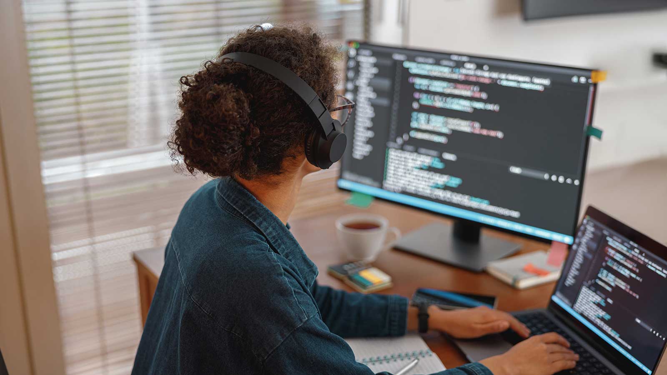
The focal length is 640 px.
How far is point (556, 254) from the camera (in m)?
1.349
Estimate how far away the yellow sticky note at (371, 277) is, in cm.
139.4
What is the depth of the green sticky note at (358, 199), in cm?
160.6
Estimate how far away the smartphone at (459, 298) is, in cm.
129.5
